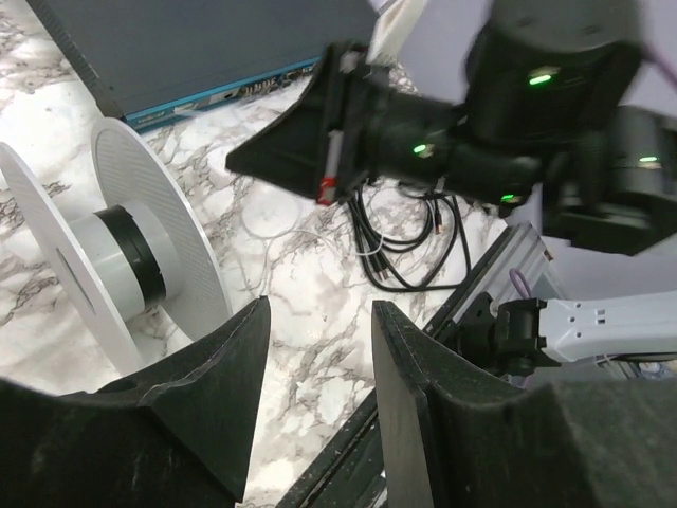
Query: Suppose someone stood far beyond both objects, looking straight back toward the camera. Which would be nearer to them, the marble near x=309, y=272 or the spool near x=140, y=254?
Result: the marble
Query: If this image were mirrored top-to-bottom, would the spool near x=140, y=254 then be to the left or right of the marble near x=309, y=272?
Result: left
Query: Suppose a gust pushed the spool near x=140, y=254 rightward in the camera's view. Would that bring it nearer to the marble near x=309, y=272 side to side?
Result: yes
Query: Dragging both straight at the camera, does the marble near x=309, y=272 reach it before the spool near x=140, y=254?
Result: no
